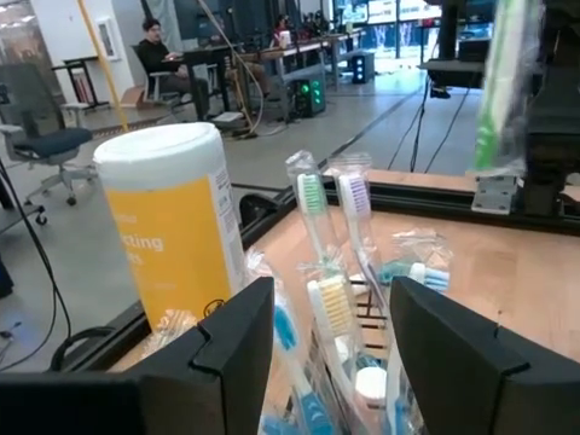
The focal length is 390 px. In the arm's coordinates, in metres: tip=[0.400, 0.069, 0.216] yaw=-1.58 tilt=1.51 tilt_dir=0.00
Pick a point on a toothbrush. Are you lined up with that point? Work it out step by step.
Toothbrush: pixel (300, 382)
Where the gripper would land if it went straight down: below the picture
Error right in the picture ≈ -0.014 m
Error up in the picture ≈ 0.040 m
Picture right, in the arm's axes = (cos(yaw), sin(yaw)) = (cos(-1.58), sin(-1.58)) = (-0.009, -1.000)
Picture up, in the arm's axes = (-sin(yaw), cos(yaw)) = (1.000, -0.009)
Move = error right × picture right + error up × picture up = -0.014 × (-0.009, -1.000) + 0.040 × (1.000, -0.009) = (0.040, 0.014) m
Target = tip + move = (0.400, 0.069) + (0.040, 0.014) = (0.440, 0.083) m
Distance to move = √(0.040² + 0.014²) = 0.042 m
Lined up (within 0.02 m)? 0.042 ≥ 0.02, so no
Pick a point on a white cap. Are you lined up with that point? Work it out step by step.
White cap: pixel (372, 375)
Where the gripper would land if it went straight down: below the picture
Error right in the picture ≈ 0.024 m
Error up in the picture ≈ 0.077 m
Picture right, in the arm's axes = (cos(yaw), sin(yaw)) = (cos(-1.58), sin(-1.58)) = (-0.009, -1.000)
Picture up, in the arm's axes = (-sin(yaw), cos(yaw)) = (1.000, -0.009)
Move = error right × picture right + error up × picture up = 0.024 × (-0.009, -1.000) + 0.077 × (1.000, -0.009) = (0.077, -0.025) m
Target = tip + move = (0.400, 0.069) + (0.077, -0.025) = (0.477, 0.044) m
Distance to move = √(0.077² + (-0.025)²) = 0.081 m
Lined up (within 0.02 m)? 0.081 ≥ 0.02, so no
